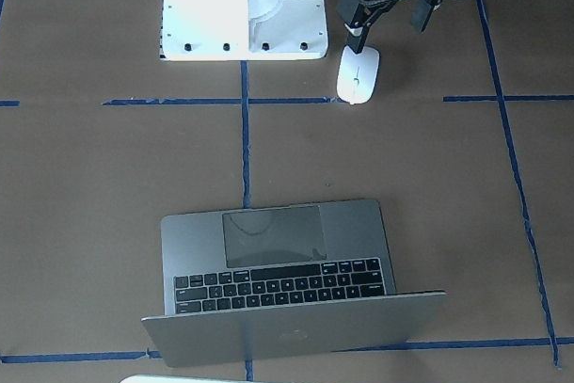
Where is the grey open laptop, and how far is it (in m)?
(215, 296), 0.852 m
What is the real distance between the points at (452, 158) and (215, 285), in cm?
40.4
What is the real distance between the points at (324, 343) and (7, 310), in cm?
41.5
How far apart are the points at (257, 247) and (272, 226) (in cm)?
4.0
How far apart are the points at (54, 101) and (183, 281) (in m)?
0.367
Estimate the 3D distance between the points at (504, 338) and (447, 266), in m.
0.122
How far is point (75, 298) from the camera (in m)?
0.854
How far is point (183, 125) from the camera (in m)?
0.975
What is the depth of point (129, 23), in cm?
105.7
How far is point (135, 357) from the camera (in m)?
0.825
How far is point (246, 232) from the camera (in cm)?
89.4
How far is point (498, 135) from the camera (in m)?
0.995
